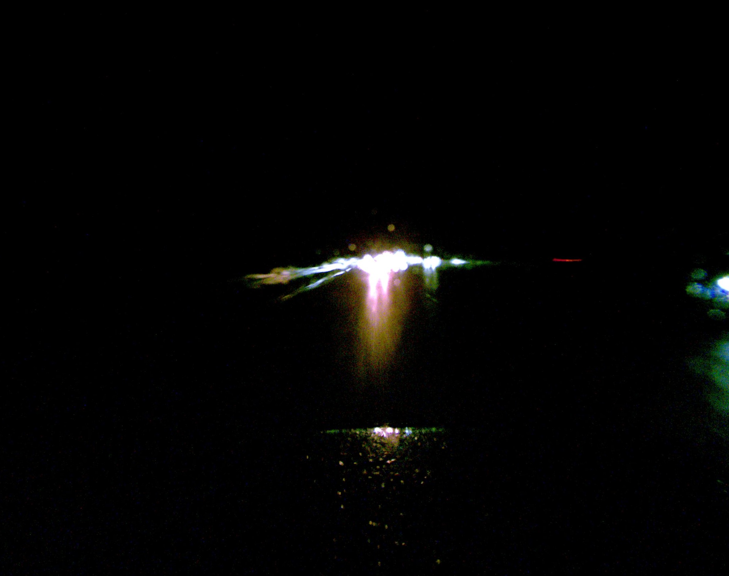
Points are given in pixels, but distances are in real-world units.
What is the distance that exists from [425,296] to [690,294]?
7.86 meters

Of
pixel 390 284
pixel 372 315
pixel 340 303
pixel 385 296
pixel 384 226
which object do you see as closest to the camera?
pixel 384 226

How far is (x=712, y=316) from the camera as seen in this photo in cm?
775

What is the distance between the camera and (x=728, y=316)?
7608 mm

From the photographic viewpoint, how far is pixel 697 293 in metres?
8.09

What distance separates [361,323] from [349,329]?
776mm

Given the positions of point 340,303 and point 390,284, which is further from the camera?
point 390,284

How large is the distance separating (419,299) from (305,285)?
1012 centimetres

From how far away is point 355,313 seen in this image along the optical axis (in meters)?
10.1

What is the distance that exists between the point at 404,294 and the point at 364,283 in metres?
6.82

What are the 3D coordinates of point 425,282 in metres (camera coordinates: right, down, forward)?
(3.79, -0.33, 20.11)

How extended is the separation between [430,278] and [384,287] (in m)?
6.67

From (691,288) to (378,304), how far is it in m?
8.74

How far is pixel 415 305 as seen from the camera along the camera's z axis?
11096mm

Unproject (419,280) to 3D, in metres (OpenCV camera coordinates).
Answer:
(3.72, -0.52, 22.14)

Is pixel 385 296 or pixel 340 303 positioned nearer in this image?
pixel 340 303

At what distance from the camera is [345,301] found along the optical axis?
41.9ft

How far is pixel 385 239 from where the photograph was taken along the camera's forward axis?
3136mm

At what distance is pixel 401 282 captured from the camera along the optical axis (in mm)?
20601

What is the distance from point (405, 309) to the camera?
10.4m

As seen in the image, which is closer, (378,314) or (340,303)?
(378,314)

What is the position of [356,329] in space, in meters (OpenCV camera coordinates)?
(-0.19, 0.98, 7.88)

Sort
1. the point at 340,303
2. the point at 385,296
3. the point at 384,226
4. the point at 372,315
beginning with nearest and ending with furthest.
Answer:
the point at 384,226
the point at 372,315
the point at 340,303
the point at 385,296
